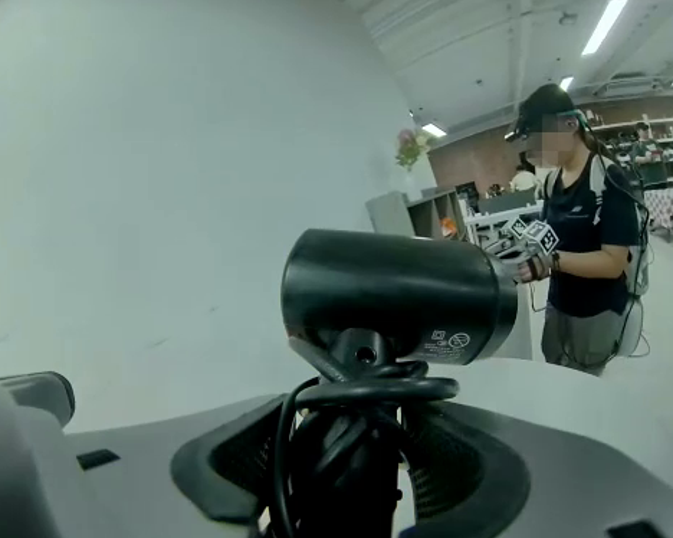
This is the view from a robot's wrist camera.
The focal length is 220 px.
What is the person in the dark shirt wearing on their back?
A light-coloured backpack.

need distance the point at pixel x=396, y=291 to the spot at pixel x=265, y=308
about 36.2 cm

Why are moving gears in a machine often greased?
Grease reduces friction and wear between the gear teeth.

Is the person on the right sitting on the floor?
No, the person is standing.

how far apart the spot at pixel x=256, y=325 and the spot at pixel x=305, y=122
about 56.2 cm

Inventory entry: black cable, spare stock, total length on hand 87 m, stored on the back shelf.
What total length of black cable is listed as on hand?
The listed length on hand is 87 m.

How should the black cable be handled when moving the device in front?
Gently, without pulling or kinking it.

